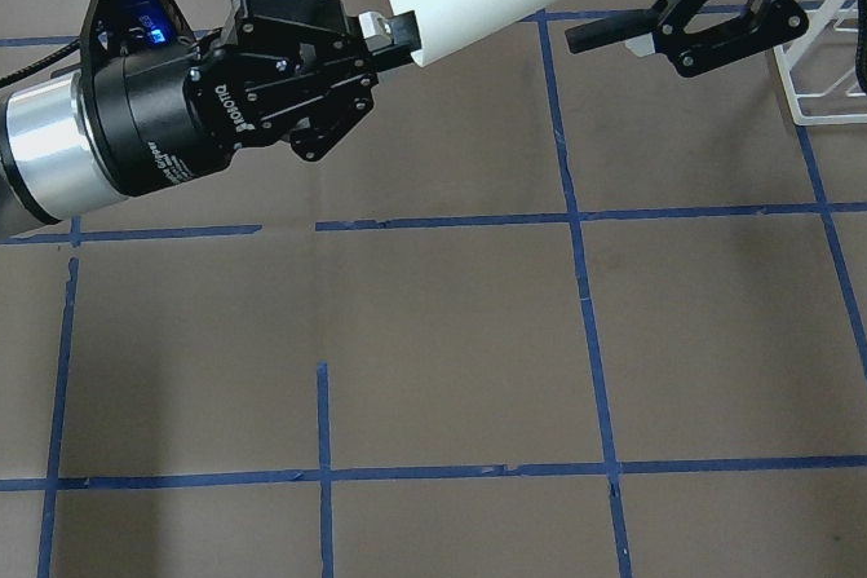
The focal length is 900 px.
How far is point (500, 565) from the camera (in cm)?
74.5
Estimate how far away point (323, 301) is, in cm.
85.2
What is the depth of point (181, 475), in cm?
79.3
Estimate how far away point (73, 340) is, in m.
0.85
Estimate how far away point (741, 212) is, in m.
0.86
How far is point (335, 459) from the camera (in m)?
0.79
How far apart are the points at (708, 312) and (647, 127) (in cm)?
19.7
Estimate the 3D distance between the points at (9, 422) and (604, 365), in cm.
54.0
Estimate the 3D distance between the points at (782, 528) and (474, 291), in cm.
31.8
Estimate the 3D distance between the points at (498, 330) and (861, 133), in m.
0.42
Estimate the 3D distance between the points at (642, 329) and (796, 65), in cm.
33.5
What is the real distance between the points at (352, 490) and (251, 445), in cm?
9.7
